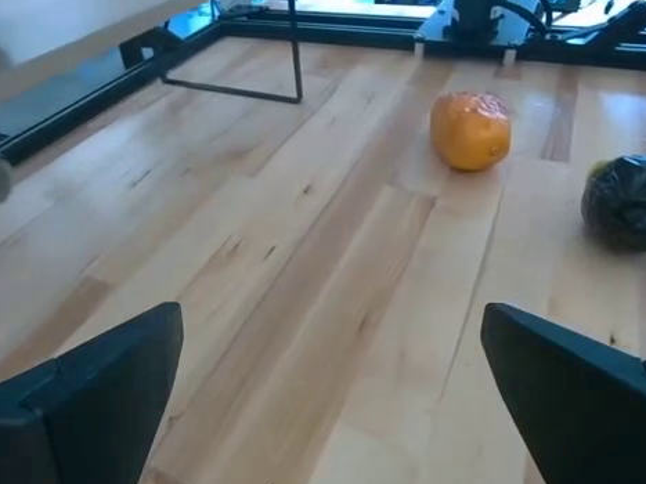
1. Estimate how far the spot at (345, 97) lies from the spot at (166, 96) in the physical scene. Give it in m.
0.222
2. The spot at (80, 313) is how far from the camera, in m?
0.288
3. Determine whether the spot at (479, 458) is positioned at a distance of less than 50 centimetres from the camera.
yes
